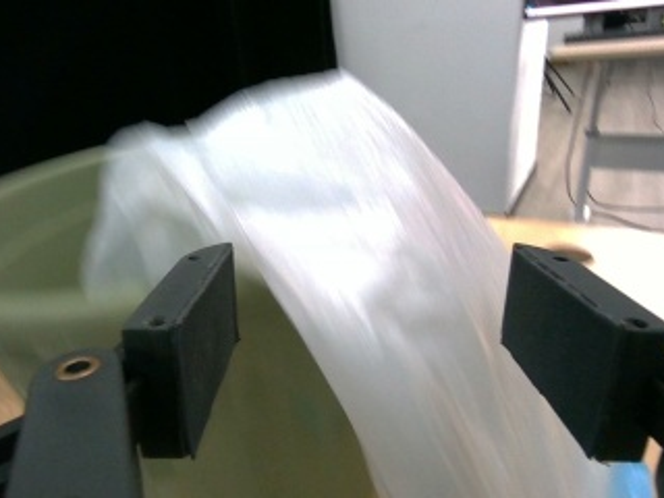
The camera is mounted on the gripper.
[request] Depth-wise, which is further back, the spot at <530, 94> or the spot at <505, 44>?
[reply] the spot at <530, 94>
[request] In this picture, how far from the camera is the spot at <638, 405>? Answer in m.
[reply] about 0.07m
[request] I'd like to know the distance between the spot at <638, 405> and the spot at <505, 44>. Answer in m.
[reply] about 1.82m
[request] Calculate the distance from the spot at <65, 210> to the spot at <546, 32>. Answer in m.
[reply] about 2.31m
